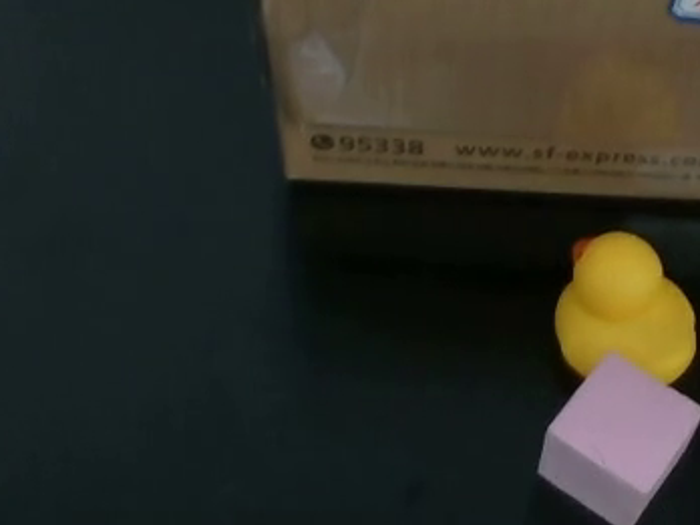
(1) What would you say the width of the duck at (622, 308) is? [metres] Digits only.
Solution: 0.047
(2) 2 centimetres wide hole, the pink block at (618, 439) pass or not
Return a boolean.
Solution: false
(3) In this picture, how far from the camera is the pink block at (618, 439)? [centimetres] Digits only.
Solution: 37.8
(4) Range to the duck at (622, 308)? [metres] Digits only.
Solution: 0.406
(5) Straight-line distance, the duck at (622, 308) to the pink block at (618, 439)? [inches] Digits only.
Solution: 2.0
